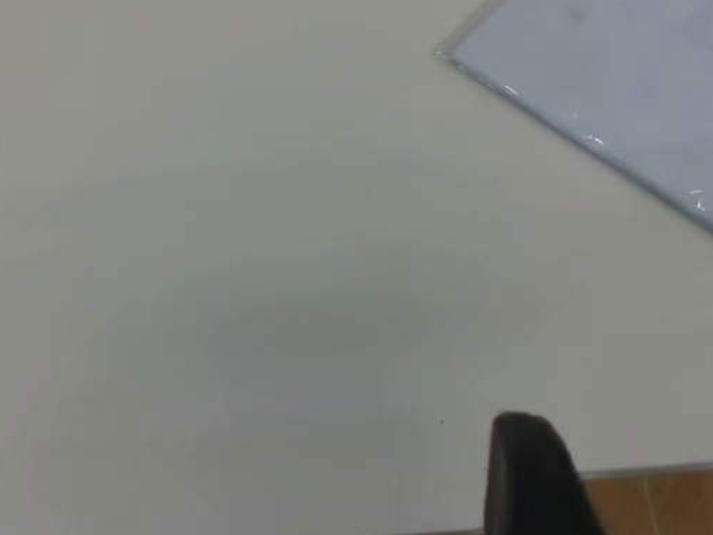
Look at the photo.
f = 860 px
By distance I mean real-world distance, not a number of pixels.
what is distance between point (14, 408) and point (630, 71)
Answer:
430 mm
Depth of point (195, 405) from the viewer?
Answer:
477 mm
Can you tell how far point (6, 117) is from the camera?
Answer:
562 mm
